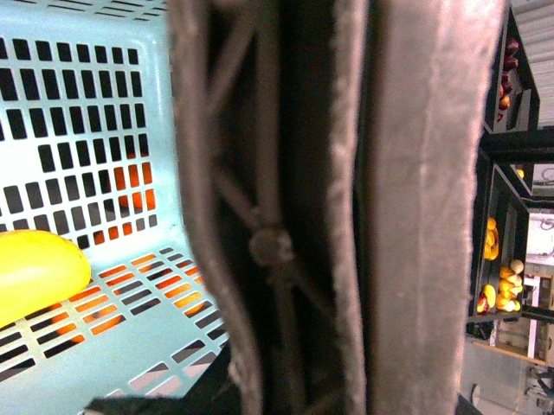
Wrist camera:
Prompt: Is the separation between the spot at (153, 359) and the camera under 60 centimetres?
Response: yep

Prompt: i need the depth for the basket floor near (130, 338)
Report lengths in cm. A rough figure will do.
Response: 24 centimetres

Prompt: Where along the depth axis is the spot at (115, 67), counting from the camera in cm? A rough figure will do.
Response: 28 centimetres

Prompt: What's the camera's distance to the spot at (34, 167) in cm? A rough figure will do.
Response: 26 centimetres

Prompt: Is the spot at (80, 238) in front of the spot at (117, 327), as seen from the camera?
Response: nope

